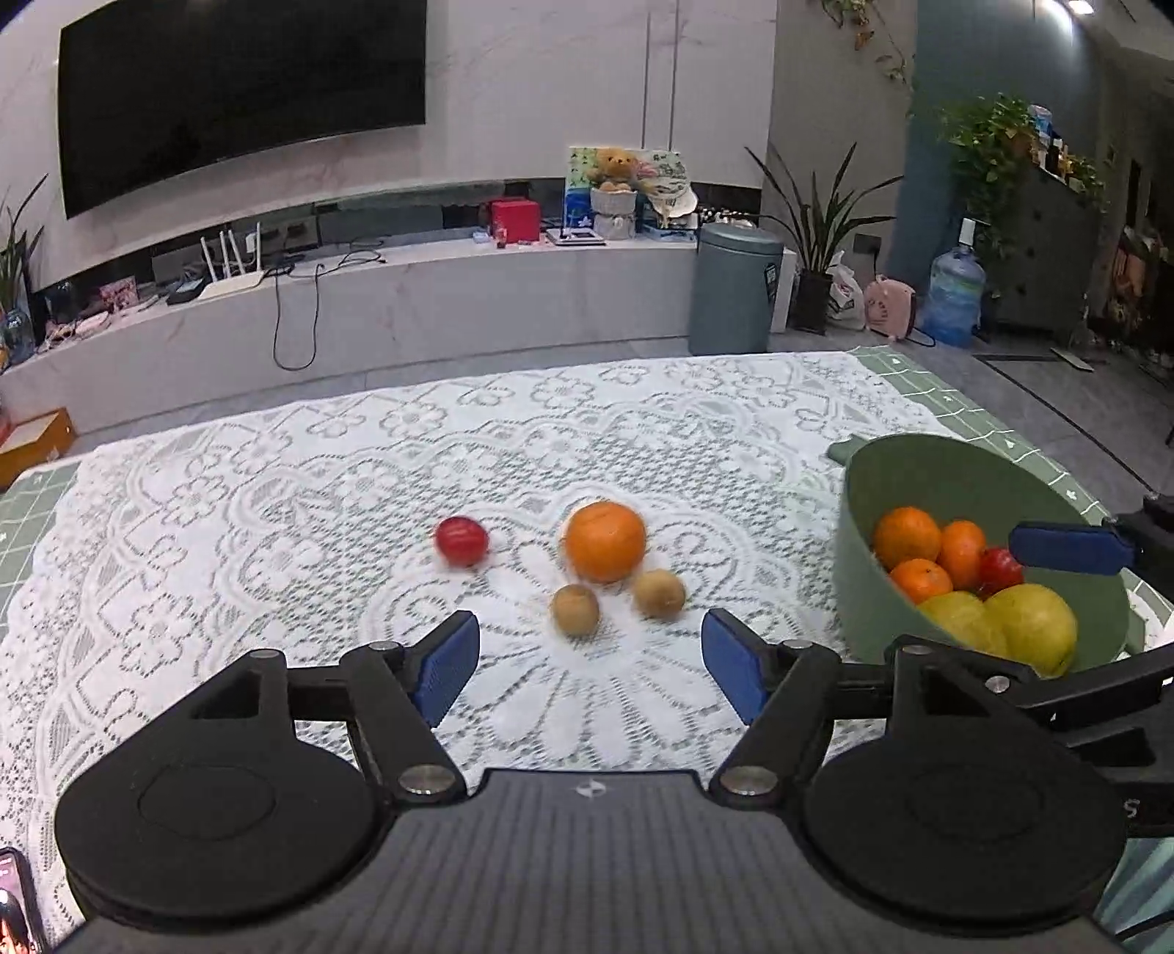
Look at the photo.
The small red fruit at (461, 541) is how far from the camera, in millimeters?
310 millimeters
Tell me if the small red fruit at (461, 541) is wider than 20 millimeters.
Yes
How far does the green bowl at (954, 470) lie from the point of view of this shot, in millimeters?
308 millimeters
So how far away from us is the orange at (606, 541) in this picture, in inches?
11.7 inches
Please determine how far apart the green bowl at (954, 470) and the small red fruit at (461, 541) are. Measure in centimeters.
32.2 centimeters
